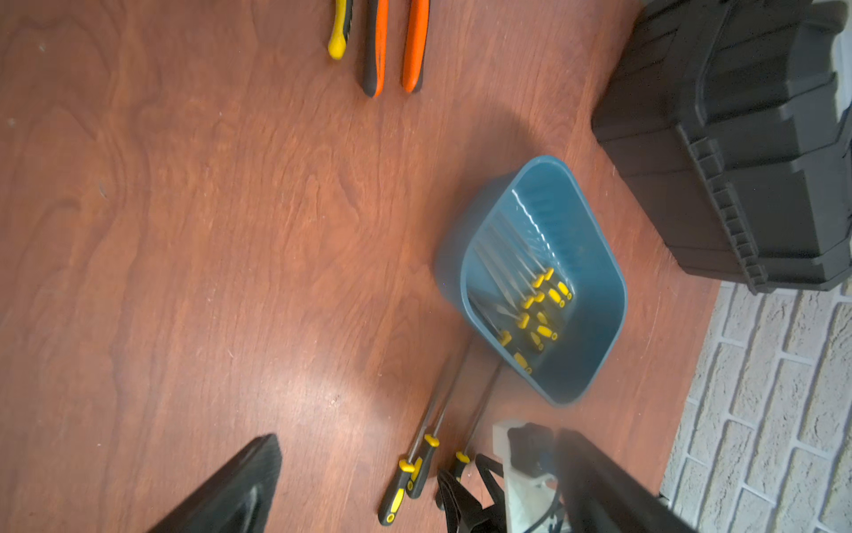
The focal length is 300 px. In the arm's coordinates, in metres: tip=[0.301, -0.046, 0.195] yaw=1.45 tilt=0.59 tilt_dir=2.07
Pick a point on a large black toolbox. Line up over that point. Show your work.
Large black toolbox: at (720, 132)
Spot straight below the gripper: (317, 306)
Error right in the image ≈ 0.371 m
Error up in the image ≈ 0.151 m
Image right, in the arm's axes = (cos(yaw), sin(yaw)) = (cos(1.45), sin(1.45)) = (0.121, 0.993)
Image up, in the arm's axes = (-sin(yaw), cos(yaw)) = (-0.993, 0.121)
Move = error right × image right + error up × image up = 0.371 × (0.121, 0.993) + 0.151 × (-0.993, 0.121) = (-0.105, 0.387) m
Target = tip + move = (0.301, -0.046) + (-0.105, 0.387) = (0.196, 0.341) m
Distance to move = √((-0.105)² + 0.387²) = 0.401 m
Lined up to begin with (within 0.02 m)? 0.401 ≥ 0.02, so no
